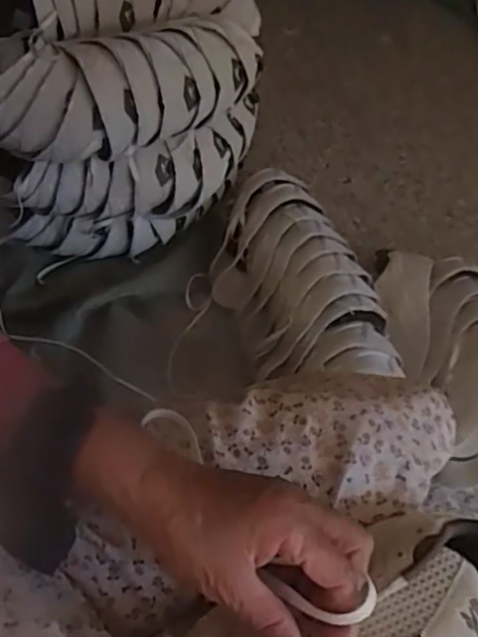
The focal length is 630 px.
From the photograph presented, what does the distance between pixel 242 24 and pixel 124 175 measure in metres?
0.282

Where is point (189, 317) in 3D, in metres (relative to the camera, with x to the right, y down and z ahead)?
(-0.080, -0.005, 1.004)

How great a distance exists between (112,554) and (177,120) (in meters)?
0.578

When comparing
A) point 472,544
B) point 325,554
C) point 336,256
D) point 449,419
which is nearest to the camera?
point 325,554

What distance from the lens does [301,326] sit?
2.902 feet

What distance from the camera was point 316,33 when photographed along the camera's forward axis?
1483 mm

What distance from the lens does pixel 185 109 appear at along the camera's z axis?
0.794 metres

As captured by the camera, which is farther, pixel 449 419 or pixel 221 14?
pixel 221 14

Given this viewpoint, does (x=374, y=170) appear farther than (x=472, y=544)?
Yes

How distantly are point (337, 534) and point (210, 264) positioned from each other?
692 mm

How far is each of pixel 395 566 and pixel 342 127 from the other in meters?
1.056

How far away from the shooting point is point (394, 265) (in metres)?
0.967

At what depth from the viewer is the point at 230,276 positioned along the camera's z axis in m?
1.001

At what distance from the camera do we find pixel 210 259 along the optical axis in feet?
3.356

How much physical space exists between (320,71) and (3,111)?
84.4 centimetres

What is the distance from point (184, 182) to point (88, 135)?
18.0 centimetres

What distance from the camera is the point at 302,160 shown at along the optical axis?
3.960 feet

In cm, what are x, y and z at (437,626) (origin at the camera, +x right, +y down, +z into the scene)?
(10.0, 15.5, 36.0)

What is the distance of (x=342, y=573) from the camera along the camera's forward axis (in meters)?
0.346

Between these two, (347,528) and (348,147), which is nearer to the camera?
(347,528)

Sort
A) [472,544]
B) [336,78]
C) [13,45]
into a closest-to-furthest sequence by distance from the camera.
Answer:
[472,544] < [13,45] < [336,78]

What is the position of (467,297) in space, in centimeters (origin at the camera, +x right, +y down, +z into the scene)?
(32.2, -3.5, 94.0)

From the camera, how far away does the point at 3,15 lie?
2.798ft
